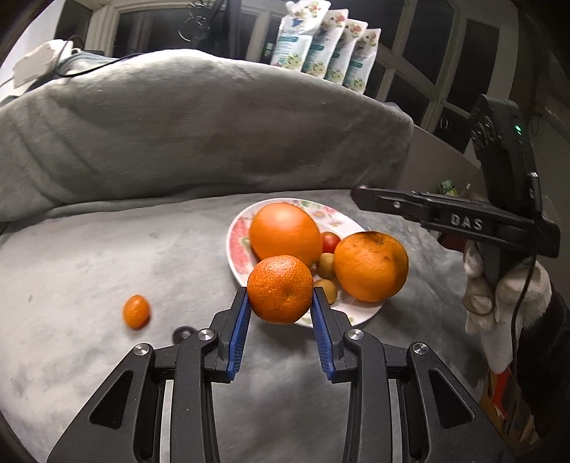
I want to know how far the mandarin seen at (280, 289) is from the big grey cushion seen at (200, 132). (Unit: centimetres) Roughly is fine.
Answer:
They're about 22 centimetres apart.
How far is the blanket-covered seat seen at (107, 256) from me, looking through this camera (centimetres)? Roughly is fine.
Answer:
The camera is 18 centimetres from the blanket-covered seat seen at (107, 256).
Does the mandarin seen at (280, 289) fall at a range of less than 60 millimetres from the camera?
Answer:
no
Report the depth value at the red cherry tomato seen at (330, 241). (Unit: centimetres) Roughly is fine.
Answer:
24 centimetres, roughly.
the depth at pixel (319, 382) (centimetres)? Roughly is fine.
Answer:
Approximately 15 centimetres.
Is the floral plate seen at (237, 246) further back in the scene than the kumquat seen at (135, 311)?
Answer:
yes
